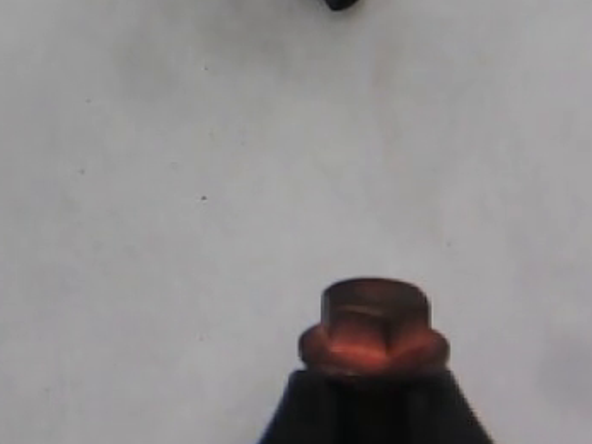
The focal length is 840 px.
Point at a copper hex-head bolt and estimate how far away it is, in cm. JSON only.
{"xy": [376, 333], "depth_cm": 10.5}
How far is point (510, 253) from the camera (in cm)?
32.2
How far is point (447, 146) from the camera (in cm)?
33.4
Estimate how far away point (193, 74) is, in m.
0.351
